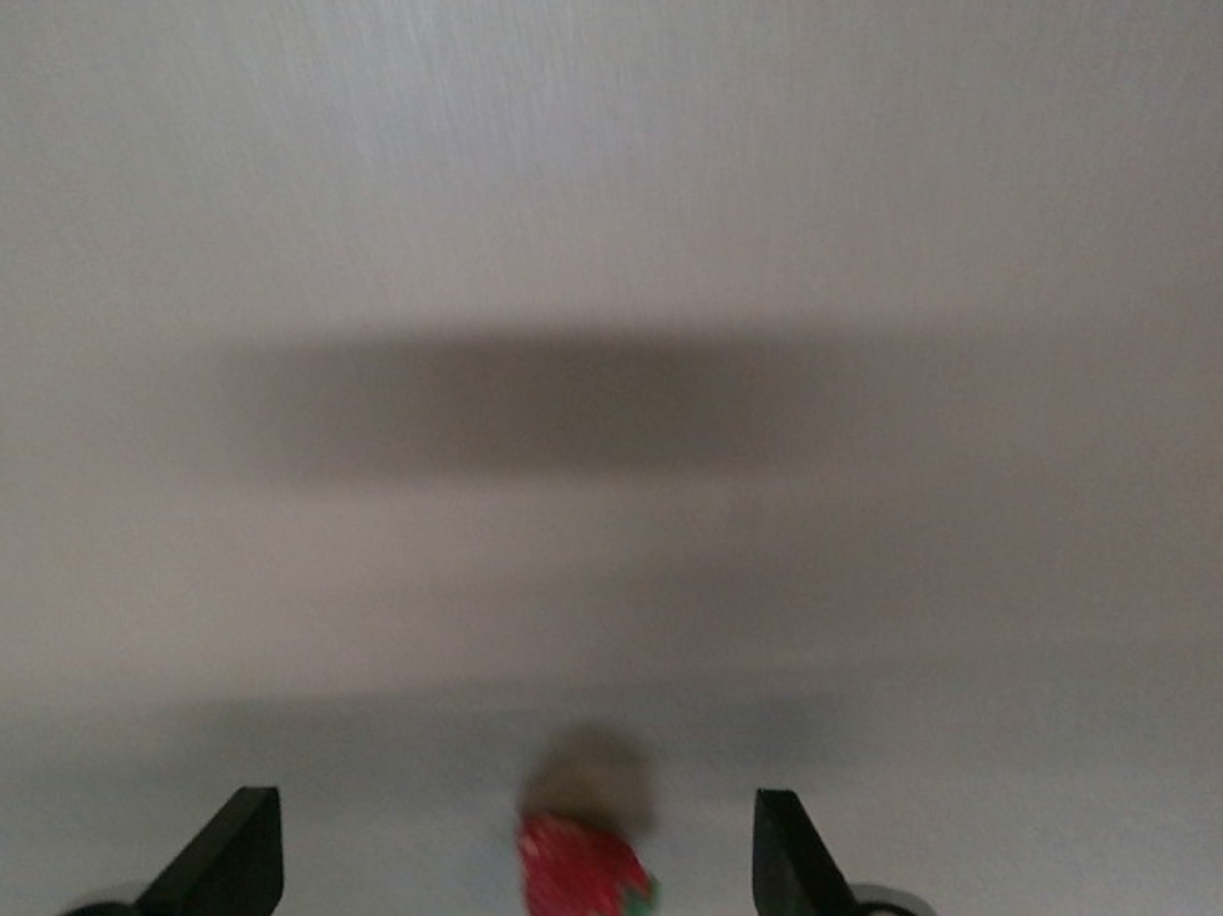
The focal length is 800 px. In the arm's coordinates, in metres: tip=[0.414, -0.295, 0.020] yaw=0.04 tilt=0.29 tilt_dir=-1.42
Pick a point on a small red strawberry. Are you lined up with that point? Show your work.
Small red strawberry: at (588, 886)
Where the gripper would land: (521, 730)
Offset right in the picture ≈ 0.015 m
Offset up in the picture ≈ -0.024 m
Picture right, in the arm's axes = (cos(yaw), sin(yaw)) = (cos(0.04), sin(0.04)) = (0.999, 0.040)
Picture up, in the arm's axes = (-sin(yaw), cos(yaw)) = (-0.040, 0.999)
Move = offset right × picture right + offset up × picture up = 0.015 × (0.999, 0.040) + (-0.024) × (-0.040, 0.999) = (0.016, -0.023) m
Target = tip + move = (0.414, -0.295) + (0.016, -0.023) = (0.430, -0.318) m
Distance to move = √(0.016² + (-0.023)²) = 0.028 m
Lined up (within 0.02 m)? 0.028 ≥ 0.02, so no
